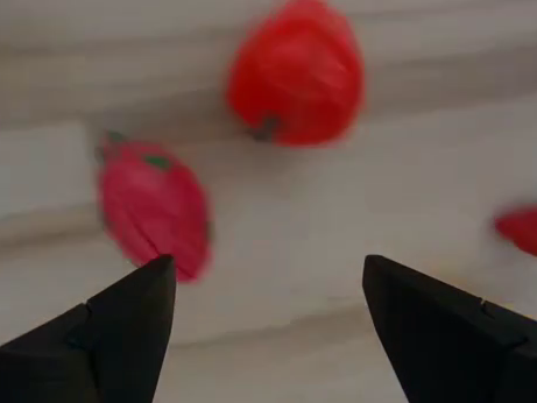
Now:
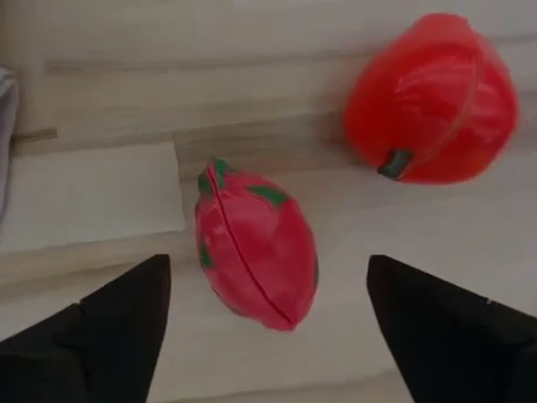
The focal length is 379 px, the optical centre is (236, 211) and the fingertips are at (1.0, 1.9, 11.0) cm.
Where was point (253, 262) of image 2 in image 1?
[141, 220]
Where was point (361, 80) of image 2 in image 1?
[237, 58]
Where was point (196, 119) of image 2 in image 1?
[99, 97]
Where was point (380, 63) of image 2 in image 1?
[250, 42]
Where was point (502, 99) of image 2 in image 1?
[350, 74]
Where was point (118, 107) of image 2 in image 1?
[26, 89]
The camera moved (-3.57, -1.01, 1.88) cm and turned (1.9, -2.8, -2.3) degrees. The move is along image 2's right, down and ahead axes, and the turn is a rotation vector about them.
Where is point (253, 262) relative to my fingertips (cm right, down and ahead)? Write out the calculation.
Same point in image 1: (141, 220)
Lens distortion: small
Corrected for the turn = (141, 220) rotated by (-1.9, 2.8, 2.3) degrees = (160, 229)
Shift in x = 160 - 253 = -93 px
Pixels from centre = 160 - 236 = -76 px
Depth = (focal length × move right - pixels from centre × move ahead) / shift = (379 × (-3.57) - (-76) × 1.88) / (-93) = (-1353.03 - (-142.88)) / (-93) = -1210.15 / (-93) = 13.0 cm
Right of the camera = (x - centre x) × depth / focal length = (253 - 236) × 13.0 / 379 = 0.6 cm
Down from the camera = (y - centre y) × depth / focal length = (262 - 211) × 13.0 / 379 = 1.7 cm
Offset = (right, down, depth) - fingertips = (0.6, 1.7, 13.0) - (1.0, 1.9, 11.0) = (-0.4, -0.2, 2.0) cm
Between the fingers? no
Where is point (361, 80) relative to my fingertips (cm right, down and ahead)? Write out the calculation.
Same point in image 1: (237, 58)
Lens distortion: small
Corrected for the turn = (237, 58) rotated by (-1.9, 2.8, 2.3) degrees = (261, 73)
Shift in x = 261 - 361 = -100 px
Pixels from centre = 261 - 236 = 25 px
Depth = (focal length × move right - pixels from centre × move ahead) / shift = (379 × (-3.57) - 25 × 1.88) / (-100) = (-1353.03 - 47) / (-100) = -1400.03 / (-100) = 14.0 cm
Right of the camera = (x - centre x) × depth / focal length = (361 - 236) × 14.0 / 379 = 4.6 cm
Down from the camera = (y - centre y) × depth / focal length = (80 - 211) × 14.0 / 379 = -4.8 cm
Offset = (right, down, depth) - fingertips = (4.6, -4.8, 14.0) - (1.0, 1.9, 11.0) = (3.6, -6.7, 3.0) cm
Between the fingers? no
